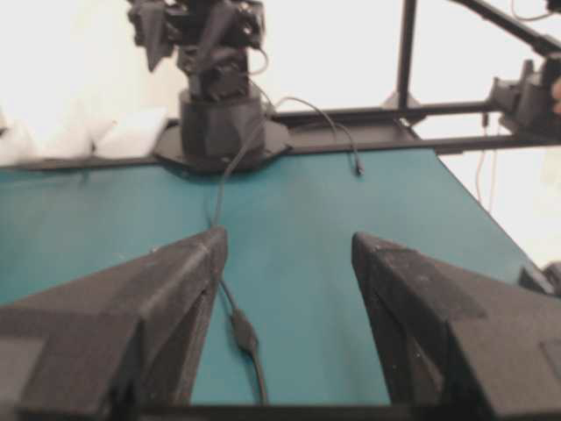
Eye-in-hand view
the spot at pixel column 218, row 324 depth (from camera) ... 0.468 m.
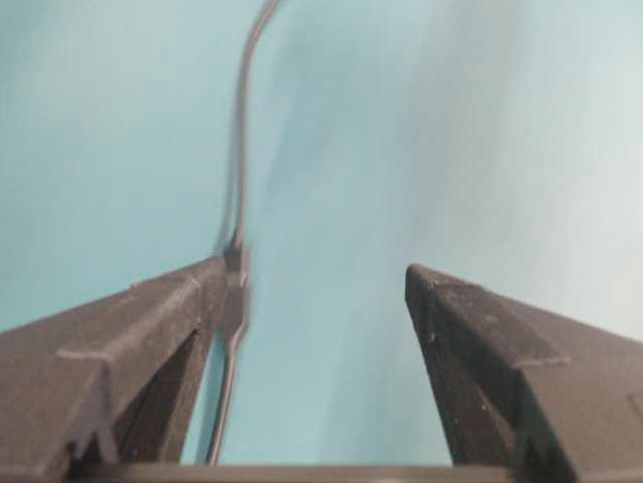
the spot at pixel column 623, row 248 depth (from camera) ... 0.447 m.
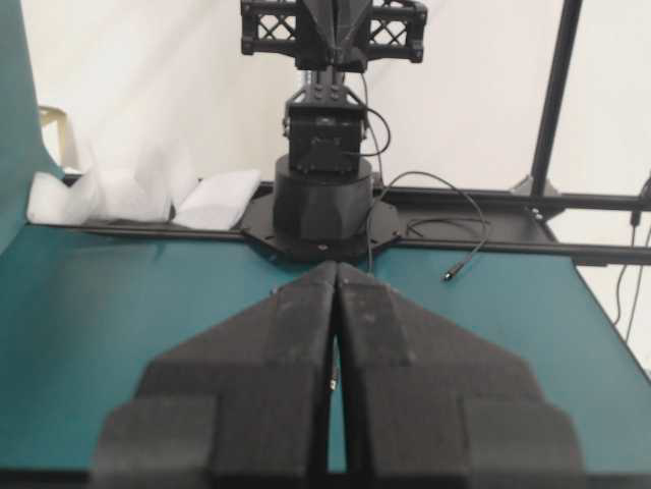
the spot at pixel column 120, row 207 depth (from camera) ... 0.908 m.
